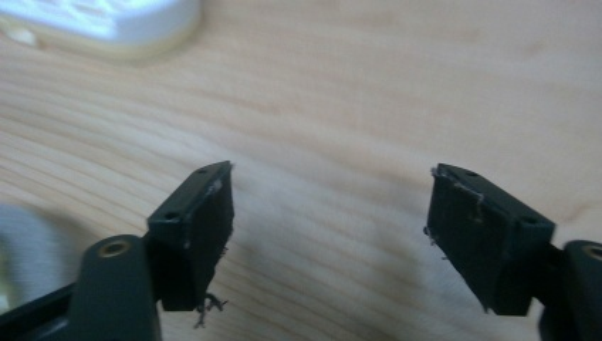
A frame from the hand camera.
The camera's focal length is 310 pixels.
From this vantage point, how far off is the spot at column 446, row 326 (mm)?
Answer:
In camera coordinates, the spot at column 446, row 326 has a depth of 102 mm.
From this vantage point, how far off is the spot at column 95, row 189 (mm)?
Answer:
In camera coordinates, the spot at column 95, row 189 has a depth of 123 mm.
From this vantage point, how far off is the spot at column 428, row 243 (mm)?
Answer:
In camera coordinates, the spot at column 428, row 243 has a depth of 117 mm.
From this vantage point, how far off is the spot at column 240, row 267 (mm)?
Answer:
In camera coordinates, the spot at column 240, row 267 has a depth of 110 mm.
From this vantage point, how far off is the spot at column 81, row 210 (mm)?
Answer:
In camera coordinates, the spot at column 81, row 210 has a depth of 118 mm.
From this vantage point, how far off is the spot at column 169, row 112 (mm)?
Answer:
In camera coordinates, the spot at column 169, row 112 has a depth of 146 mm.
